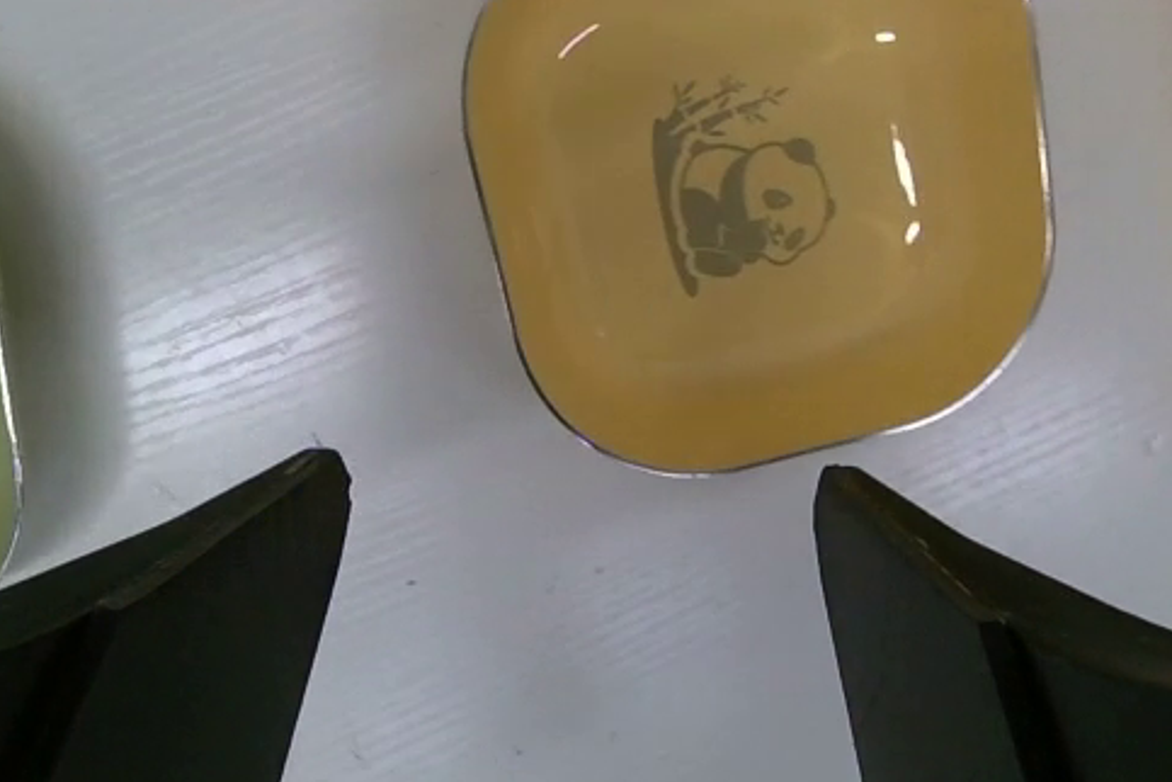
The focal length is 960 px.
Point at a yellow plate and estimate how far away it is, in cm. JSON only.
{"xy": [751, 93], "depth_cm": 26.3}
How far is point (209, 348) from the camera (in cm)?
25.6
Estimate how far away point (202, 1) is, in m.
0.24
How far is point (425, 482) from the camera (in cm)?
27.2
